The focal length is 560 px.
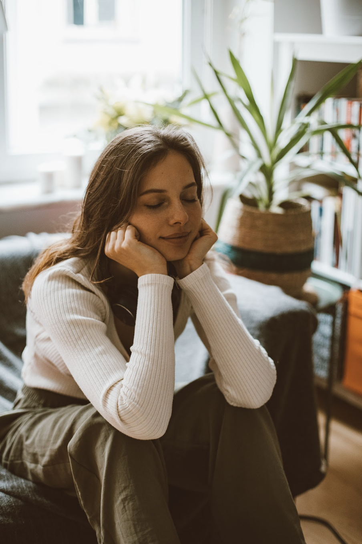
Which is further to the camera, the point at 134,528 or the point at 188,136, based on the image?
the point at 188,136

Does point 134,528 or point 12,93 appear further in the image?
point 12,93

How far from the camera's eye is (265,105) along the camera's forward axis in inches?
90.5

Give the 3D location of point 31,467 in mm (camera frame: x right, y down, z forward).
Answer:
(-312, 409, 1172)

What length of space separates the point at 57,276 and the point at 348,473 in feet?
4.22

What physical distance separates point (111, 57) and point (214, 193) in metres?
0.73

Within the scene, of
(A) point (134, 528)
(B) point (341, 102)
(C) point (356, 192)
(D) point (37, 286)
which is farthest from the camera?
(B) point (341, 102)

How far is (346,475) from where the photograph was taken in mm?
1875

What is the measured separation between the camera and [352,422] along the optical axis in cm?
215

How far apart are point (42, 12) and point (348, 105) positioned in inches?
48.2

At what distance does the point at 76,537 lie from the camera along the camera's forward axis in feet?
3.70

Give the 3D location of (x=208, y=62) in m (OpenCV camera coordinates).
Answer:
(0.08, -0.64, 1.70)

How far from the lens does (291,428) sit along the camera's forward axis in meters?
1.54

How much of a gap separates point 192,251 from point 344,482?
1.08 m

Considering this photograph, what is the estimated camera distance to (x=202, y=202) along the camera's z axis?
55.1 inches

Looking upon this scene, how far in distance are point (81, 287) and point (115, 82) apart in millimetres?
1410

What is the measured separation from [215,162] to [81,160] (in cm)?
58

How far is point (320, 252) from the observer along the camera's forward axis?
2.22 meters

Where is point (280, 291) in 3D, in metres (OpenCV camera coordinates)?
(0.29, 0.06, 1.63)

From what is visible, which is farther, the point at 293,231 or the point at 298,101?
the point at 298,101

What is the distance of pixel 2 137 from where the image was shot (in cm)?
220

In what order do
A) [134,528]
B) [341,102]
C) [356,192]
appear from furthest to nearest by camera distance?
[341,102] > [356,192] > [134,528]

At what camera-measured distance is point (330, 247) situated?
218 centimetres
